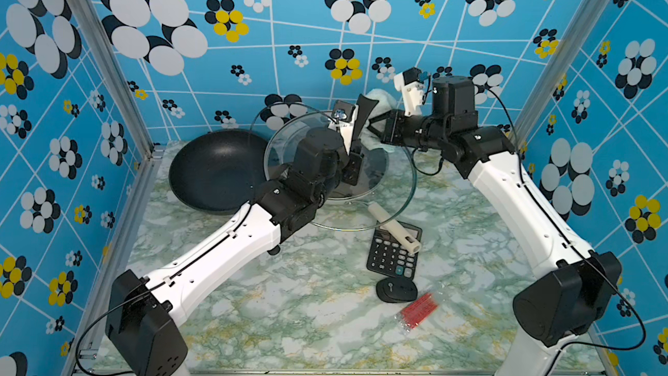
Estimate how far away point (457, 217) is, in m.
1.061
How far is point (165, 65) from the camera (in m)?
1.041
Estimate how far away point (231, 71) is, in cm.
106.2
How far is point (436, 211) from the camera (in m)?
1.079
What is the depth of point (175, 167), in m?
1.081
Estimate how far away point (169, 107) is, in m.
1.150
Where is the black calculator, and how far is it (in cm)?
(389, 247), 97.5 cm
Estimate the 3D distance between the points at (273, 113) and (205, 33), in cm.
30.7
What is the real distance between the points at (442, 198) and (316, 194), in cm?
64.5
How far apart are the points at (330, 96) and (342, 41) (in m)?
0.181
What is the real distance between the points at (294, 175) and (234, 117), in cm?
68.3
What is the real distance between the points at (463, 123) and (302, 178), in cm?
28.4
